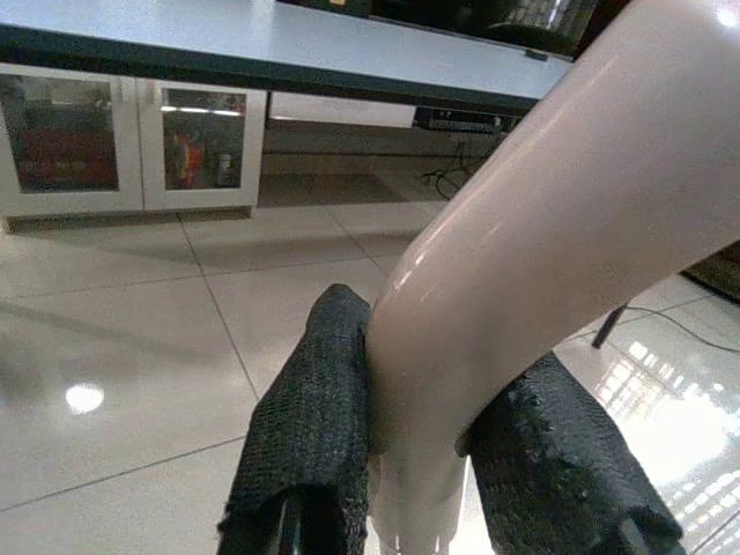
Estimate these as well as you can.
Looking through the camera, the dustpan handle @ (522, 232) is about 0.058 m away.
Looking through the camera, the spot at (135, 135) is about 1.198 m away.
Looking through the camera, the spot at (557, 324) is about 0.061 m away.
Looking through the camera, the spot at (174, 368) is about 0.942 m away.
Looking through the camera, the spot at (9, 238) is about 1.164 m away.
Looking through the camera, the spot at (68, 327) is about 0.969 m away.
